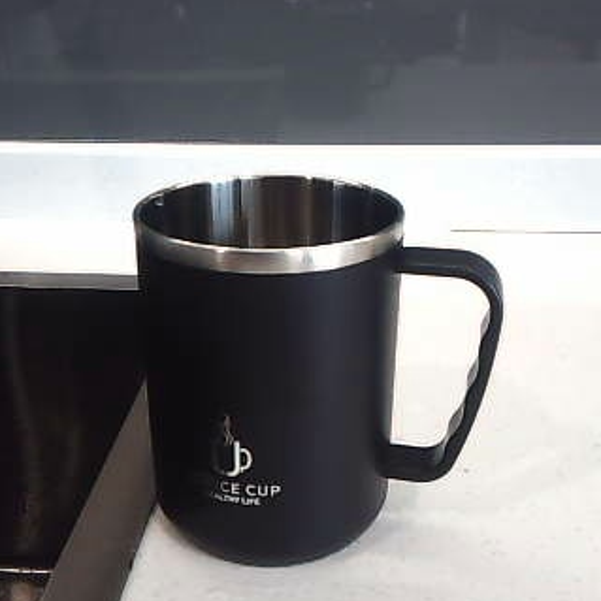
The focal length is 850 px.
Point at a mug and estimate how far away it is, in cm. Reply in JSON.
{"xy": [268, 276], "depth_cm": 22.2}
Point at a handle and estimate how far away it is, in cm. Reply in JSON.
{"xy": [415, 464], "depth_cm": 28.6}
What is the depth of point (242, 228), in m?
0.284
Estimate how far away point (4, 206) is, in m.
0.617
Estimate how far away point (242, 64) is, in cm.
58.0
